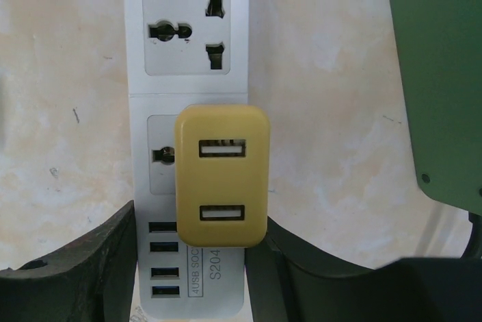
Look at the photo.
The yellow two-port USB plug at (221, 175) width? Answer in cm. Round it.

3 cm

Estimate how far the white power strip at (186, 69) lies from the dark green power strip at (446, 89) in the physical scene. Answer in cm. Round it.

12 cm

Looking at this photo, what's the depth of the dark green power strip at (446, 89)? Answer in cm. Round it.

14 cm

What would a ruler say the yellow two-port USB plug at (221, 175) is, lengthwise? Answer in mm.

43 mm

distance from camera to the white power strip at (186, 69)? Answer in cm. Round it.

12 cm

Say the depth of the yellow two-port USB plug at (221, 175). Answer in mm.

85 mm

